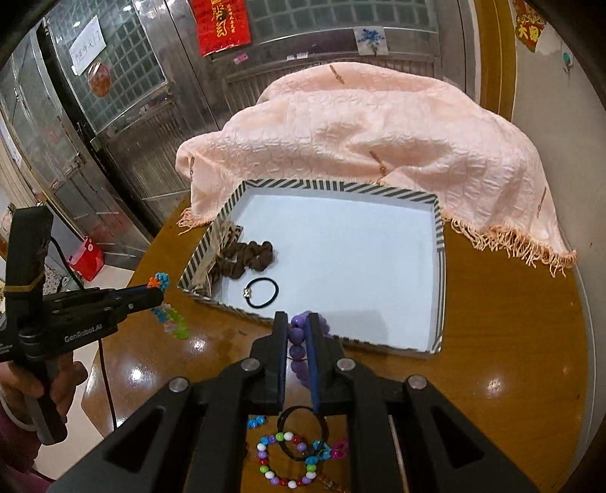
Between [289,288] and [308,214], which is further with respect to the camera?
[308,214]

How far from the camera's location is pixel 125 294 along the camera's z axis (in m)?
0.161

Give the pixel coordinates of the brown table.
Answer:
(511, 322)

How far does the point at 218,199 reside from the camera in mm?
432

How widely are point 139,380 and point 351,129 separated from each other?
1.753ft

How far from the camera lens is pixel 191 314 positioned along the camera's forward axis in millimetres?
308

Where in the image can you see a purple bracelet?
(297, 341)

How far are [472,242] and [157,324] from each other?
0.497 m

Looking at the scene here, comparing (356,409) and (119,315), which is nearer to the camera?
(356,409)

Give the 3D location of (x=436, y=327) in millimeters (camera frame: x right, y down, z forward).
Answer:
(148, 71, 199)

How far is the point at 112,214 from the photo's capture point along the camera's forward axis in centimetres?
120.3

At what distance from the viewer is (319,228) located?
339 millimetres

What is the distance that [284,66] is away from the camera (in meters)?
0.470

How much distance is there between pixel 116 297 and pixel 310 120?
0.384 m

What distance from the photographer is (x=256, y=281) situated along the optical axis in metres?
0.310

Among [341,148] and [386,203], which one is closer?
[386,203]

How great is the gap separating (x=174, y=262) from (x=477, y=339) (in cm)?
47.8

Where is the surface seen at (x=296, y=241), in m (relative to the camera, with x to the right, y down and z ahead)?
(0.004, -0.026, 0.337)

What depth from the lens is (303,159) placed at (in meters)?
0.373
